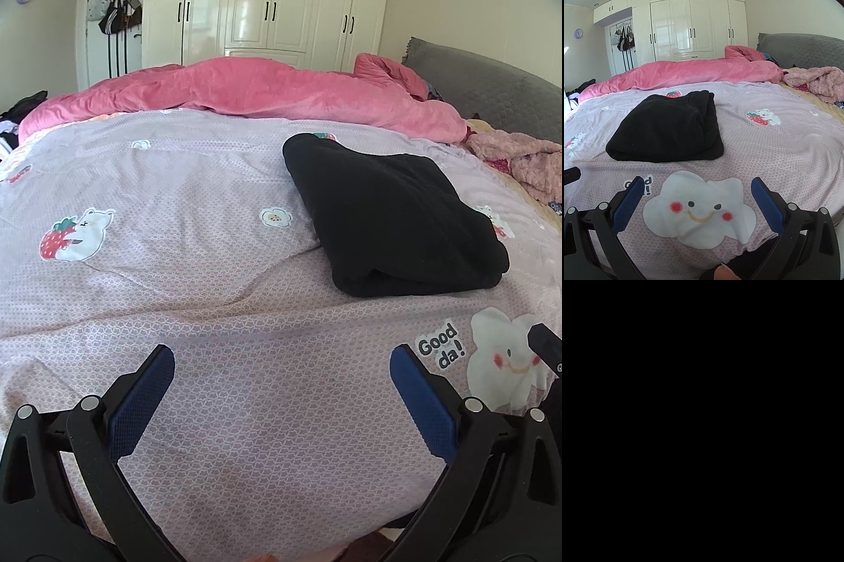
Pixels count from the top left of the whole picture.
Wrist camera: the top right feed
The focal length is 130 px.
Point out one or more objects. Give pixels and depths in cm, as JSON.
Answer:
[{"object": "folded black garment", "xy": [667, 129], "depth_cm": 20.5}, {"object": "bed", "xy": [796, 151], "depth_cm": 20.0}]

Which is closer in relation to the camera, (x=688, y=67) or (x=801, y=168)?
(x=801, y=168)

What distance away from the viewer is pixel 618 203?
2.47 inches

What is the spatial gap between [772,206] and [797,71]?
40.74 inches

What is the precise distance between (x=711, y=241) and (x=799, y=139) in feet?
0.856

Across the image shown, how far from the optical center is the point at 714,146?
20.8 cm

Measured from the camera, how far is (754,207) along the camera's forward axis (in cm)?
13.7

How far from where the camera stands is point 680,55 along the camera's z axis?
2.298 meters

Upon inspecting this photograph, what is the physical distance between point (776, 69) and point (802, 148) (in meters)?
0.731

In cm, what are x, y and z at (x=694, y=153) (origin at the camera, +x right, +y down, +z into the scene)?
(-1.5, 2.1, 20.1)

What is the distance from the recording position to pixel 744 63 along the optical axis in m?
0.613

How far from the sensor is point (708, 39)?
215.4 cm

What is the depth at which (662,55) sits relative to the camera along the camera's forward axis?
2.221m

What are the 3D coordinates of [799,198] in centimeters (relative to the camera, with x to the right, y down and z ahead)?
(13.3, 7.9, 13.3)

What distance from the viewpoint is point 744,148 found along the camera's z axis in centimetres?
21.3

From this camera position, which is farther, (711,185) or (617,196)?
(711,185)

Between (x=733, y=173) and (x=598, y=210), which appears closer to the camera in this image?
(x=598, y=210)

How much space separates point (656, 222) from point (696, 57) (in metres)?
2.895
